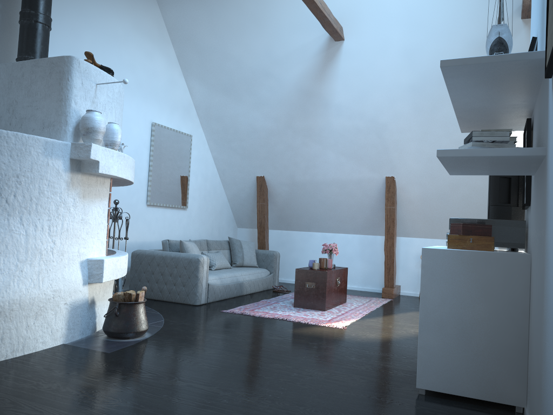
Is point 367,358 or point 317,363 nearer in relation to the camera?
point 317,363

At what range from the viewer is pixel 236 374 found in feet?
10.6

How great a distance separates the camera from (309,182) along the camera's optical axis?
313 inches

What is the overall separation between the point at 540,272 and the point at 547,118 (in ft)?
2.33

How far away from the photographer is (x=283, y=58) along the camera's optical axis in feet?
22.1

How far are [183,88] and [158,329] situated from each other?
4326 mm

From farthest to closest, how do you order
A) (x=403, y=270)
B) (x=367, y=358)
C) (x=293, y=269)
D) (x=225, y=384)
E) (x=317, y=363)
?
(x=293, y=269)
(x=403, y=270)
(x=367, y=358)
(x=317, y=363)
(x=225, y=384)

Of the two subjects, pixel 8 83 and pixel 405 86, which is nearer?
pixel 8 83

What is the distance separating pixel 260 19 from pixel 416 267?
14.9 feet

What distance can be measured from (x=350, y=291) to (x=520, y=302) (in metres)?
5.25

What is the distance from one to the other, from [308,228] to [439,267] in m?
5.61

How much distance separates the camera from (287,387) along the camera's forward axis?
3.02 meters

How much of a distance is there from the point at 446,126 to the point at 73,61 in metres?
4.74

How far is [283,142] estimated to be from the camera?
7.63 metres

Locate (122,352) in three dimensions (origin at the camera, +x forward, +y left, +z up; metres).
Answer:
(3.61, 1.16, -1.09)

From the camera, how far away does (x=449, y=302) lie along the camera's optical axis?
2.97 m

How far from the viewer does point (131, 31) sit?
6448mm

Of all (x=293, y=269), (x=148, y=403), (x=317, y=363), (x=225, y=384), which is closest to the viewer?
(x=148, y=403)

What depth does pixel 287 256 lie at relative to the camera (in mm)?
8795

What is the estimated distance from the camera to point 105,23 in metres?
6.01

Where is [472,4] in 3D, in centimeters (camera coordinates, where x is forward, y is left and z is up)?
(550, -225, 233)

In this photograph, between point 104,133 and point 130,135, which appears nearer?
point 104,133

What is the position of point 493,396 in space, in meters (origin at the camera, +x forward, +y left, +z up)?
(2.84, -1.28, -1.12)
